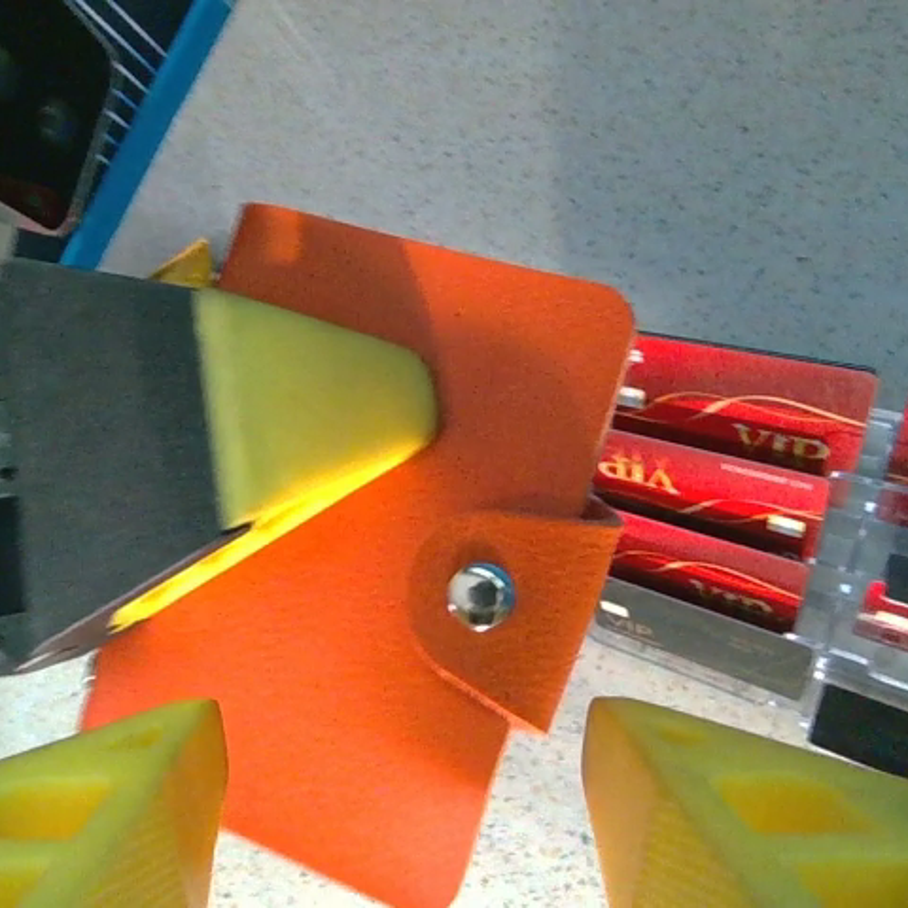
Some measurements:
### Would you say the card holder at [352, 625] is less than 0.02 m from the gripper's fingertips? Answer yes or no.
No

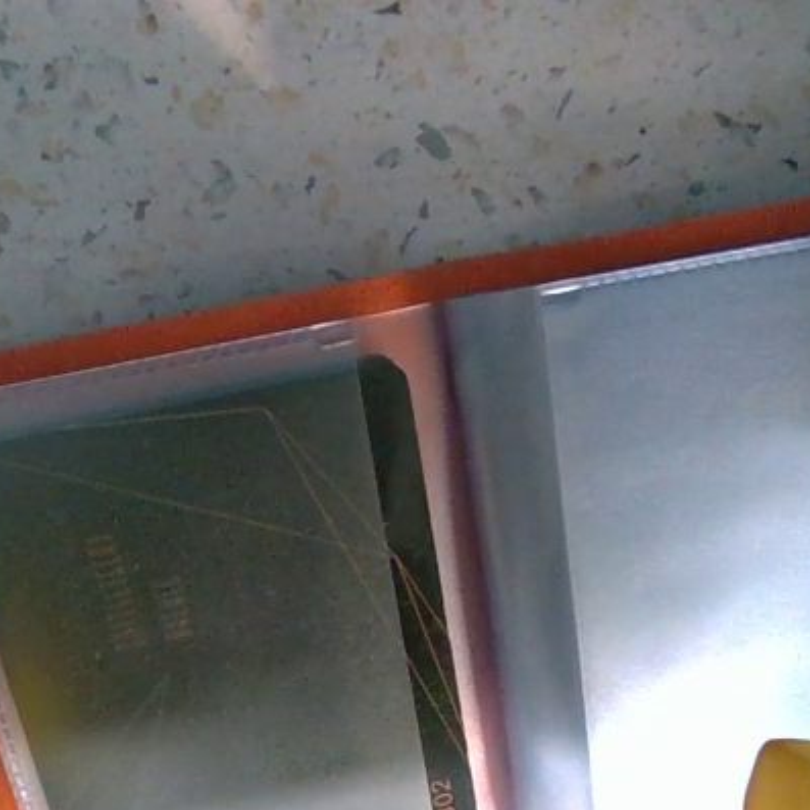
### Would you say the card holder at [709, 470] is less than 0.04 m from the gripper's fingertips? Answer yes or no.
No

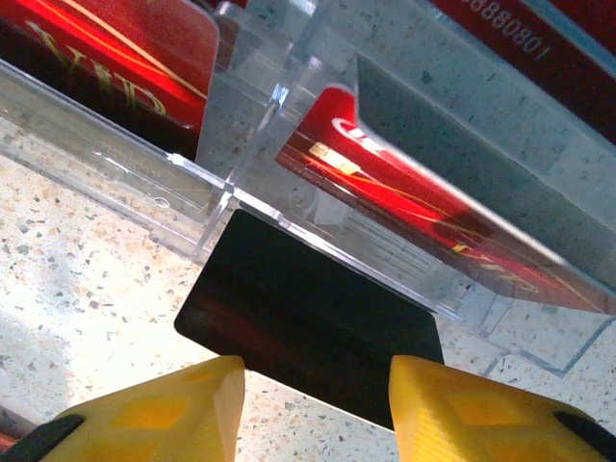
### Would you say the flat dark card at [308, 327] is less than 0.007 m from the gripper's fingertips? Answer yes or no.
No

